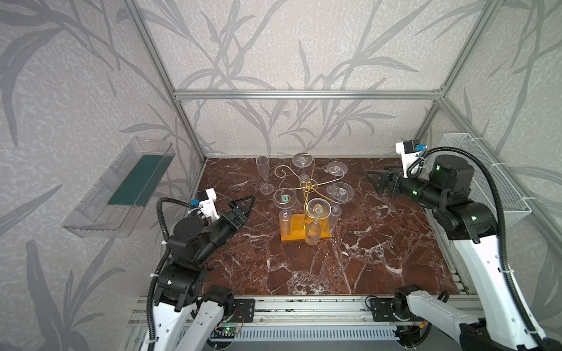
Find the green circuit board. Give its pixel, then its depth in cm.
(227, 329), 71.5 cm
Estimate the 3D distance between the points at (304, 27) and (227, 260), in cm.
94.1
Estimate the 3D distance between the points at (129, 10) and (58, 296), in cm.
85.9
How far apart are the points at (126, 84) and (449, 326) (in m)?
1.159
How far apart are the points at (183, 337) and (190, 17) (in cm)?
99.5
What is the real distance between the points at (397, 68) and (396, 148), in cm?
55.4
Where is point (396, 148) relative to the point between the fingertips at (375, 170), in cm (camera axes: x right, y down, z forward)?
2.2, -5.3, -8.8
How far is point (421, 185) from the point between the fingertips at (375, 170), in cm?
14.5
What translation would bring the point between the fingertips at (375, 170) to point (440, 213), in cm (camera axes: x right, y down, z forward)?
6.2, 9.3, -19.3
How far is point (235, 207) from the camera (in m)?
0.537
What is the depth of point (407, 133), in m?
1.171
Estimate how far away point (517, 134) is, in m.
0.666
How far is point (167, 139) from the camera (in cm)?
95.7
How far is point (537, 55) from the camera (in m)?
0.613
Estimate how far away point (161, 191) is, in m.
0.915
